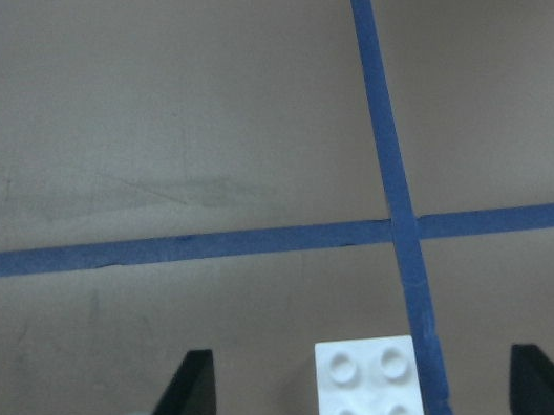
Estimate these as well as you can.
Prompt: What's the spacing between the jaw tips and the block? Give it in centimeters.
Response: 1.0 centimeters

